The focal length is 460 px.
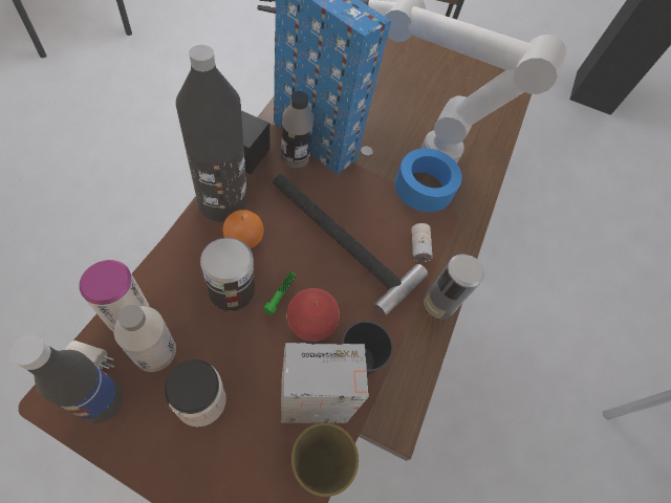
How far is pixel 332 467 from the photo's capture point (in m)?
0.631

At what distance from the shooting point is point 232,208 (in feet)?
2.570

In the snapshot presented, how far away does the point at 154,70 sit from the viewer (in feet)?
6.583

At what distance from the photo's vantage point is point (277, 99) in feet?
2.884

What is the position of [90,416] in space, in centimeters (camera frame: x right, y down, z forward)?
(-31.6, 21.3, 58.4)

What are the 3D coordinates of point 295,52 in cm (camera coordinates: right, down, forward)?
(-6.7, -32.8, 76.1)

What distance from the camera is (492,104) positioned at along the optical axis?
787mm

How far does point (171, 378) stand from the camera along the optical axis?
57.3cm

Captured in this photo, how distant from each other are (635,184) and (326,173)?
1.723m

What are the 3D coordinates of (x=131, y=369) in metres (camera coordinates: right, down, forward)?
(-0.298, 0.172, 0.664)

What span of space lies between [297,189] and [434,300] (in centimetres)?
31.2

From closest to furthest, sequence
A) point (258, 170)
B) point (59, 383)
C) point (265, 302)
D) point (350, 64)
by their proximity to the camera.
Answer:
point (59, 383) < point (350, 64) < point (265, 302) < point (258, 170)

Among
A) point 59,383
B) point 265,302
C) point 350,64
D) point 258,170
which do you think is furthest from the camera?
point 258,170

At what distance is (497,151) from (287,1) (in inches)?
20.67

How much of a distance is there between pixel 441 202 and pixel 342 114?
0.246 metres

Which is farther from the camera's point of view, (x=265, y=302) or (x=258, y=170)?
(x=258, y=170)

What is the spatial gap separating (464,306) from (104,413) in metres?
1.270

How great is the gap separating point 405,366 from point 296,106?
0.459m

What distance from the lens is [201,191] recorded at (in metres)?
0.741

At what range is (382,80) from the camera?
1.046m

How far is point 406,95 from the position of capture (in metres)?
1.030
